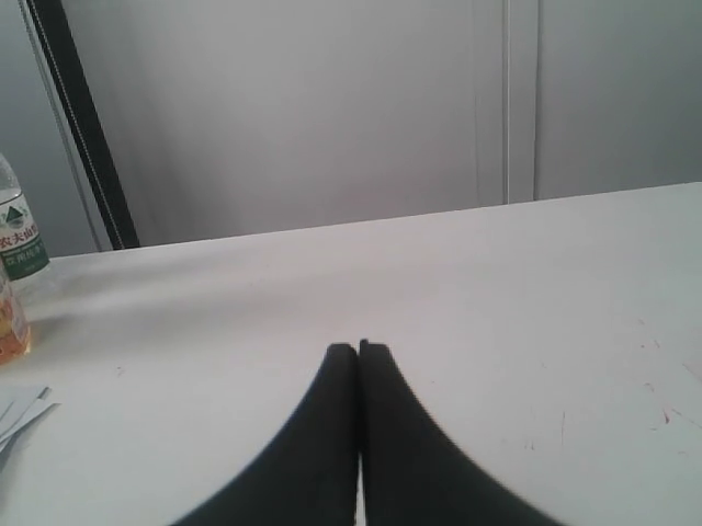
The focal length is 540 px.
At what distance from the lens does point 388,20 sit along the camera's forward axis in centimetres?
94.5

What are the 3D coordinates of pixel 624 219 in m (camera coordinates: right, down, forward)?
(0.333, -0.023, 0.659)

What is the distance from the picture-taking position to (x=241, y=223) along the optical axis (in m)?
1.11

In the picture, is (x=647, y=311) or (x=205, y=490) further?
(x=647, y=311)

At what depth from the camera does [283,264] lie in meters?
0.66

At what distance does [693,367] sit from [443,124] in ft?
2.25

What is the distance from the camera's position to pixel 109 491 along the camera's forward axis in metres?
0.36

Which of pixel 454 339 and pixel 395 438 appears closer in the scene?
pixel 395 438

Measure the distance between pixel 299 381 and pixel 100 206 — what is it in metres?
0.76

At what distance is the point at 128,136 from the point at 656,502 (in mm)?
1015

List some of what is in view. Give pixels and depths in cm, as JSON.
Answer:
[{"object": "bottle", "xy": [18, 225], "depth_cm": 61.2}]

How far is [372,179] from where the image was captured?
1064 millimetres

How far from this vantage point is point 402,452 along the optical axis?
0.246ft

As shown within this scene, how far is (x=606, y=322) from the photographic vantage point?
47.1 cm

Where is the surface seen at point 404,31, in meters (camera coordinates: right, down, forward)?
(0.096, -0.364, 0.951)

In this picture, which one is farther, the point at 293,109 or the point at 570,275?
the point at 293,109

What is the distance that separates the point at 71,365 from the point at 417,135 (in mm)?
716

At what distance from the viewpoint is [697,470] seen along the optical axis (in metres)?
0.32
